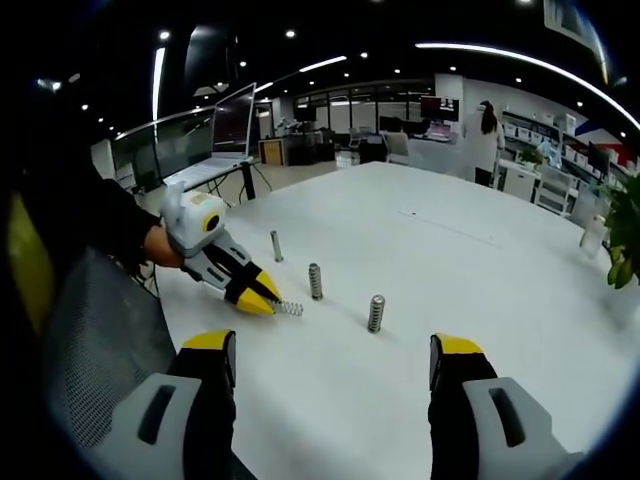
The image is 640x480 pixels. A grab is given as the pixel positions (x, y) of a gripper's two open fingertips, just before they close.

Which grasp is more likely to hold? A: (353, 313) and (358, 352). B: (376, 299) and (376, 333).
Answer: B

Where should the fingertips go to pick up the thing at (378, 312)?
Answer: [[357, 309], [393, 322]]

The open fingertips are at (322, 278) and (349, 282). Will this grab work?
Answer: No

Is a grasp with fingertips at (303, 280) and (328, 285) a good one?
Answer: Yes

